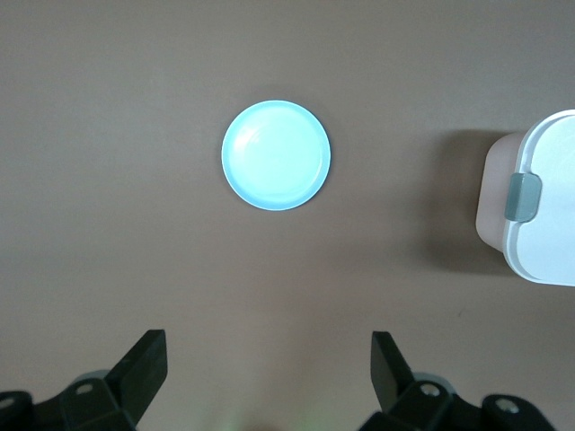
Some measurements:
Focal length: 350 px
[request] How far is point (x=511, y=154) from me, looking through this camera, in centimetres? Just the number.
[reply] 50.1
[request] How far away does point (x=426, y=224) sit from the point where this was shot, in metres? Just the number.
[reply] 0.629
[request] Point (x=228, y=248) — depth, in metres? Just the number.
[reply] 0.639
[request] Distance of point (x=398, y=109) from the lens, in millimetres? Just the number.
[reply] 595
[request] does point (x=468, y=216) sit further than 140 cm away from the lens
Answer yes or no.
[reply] No.
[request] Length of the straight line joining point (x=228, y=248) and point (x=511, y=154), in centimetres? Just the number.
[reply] 47.9
